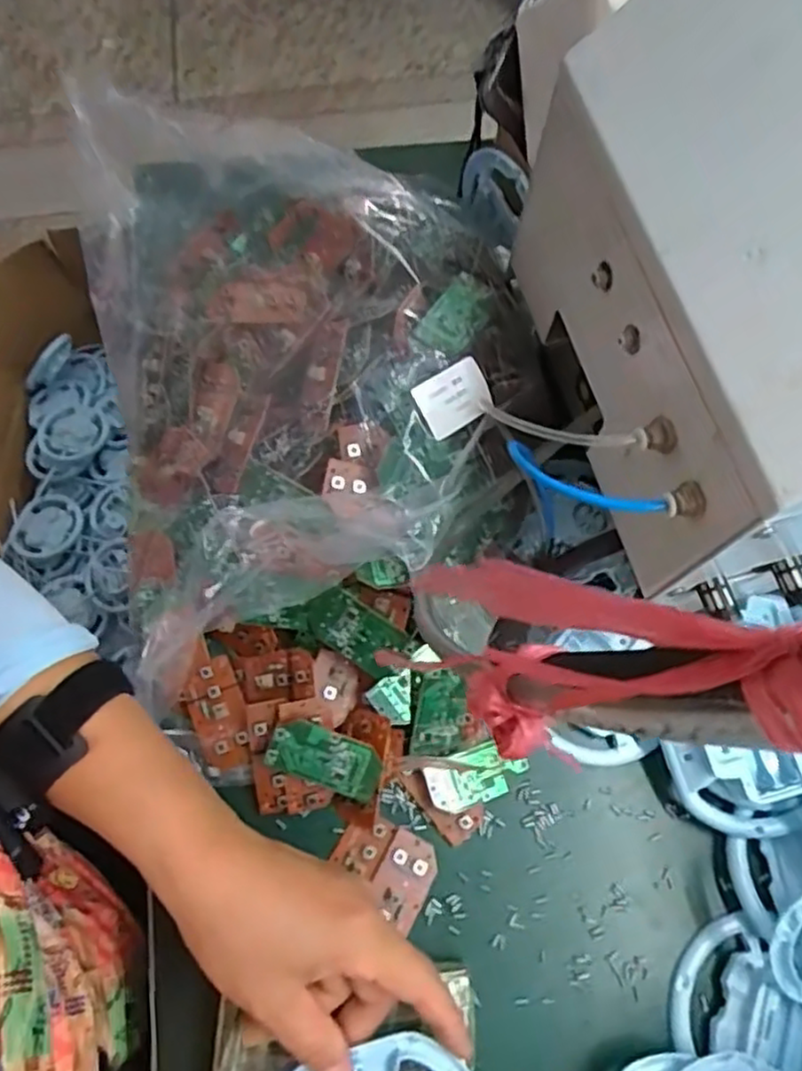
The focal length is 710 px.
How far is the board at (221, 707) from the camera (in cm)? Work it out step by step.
Edge pixels: (200, 665), (238, 769)
Real size ≈ 6.1 cm
Size in the image = sqrt((238 - 200)^2 + (769 - 665)^2) = 111 px
Distance = focal length * real size / size in the image = 710 * 6.1 / 111 = 39.0 cm
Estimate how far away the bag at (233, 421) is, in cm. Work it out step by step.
Edge pixels: (85, 92), (161, 718)
Real size ≈ 36.9 cm
Size in the image = sqrt((161 - 85)^2 + (718 - 92)^2) = 631 px
Distance = focal length * real size / size in the image = 710 * 36.9 / 631 = 41.5 cm
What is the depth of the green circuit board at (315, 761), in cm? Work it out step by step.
Edge pixels: (270, 738), (380, 780)
Real size ≈ 6.2 cm
Size in the image = sqrt((380 - 270)^2 + (780 - 738)^2) = 118 px
Distance = focal length * real size / size in the image = 710 * 6.2 / 118 = 37.3 cm
